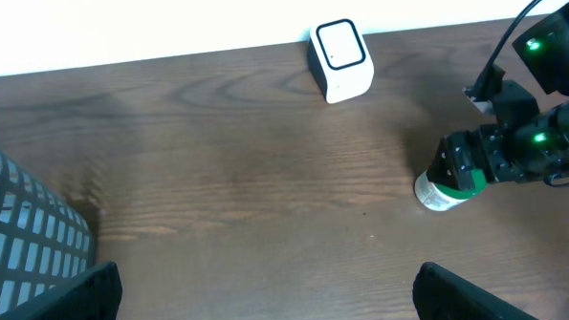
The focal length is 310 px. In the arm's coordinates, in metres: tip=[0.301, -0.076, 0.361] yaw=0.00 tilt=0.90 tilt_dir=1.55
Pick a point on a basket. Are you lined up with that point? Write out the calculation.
Basket: pixel (26, 244)
Spot straight below the gripper: (257, 307)
Gap right in the image ≈ -0.218 m
Gap up in the image ≈ 0.048 m
Image right, in the arm's axes = (cos(yaw), sin(yaw)) = (cos(0.00), sin(0.00)) = (1.000, 0.000)
Image up, in the arm's axes = (-sin(yaw), cos(yaw)) = (0.000, 1.000)
Move = gap right · image right + gap up · image up = -0.218 · (1.000, 0.000) + 0.048 · (0.000, 1.000) = (-0.218, 0.048) m
Target = tip + move = (0.301, -0.076) + (-0.218, 0.048) = (0.083, -0.028) m
Length of the move = √((-0.218)² + 0.048²) = 0.223 m
Lined up (within 0.02 m)? 0.223 ≥ 0.02, so no
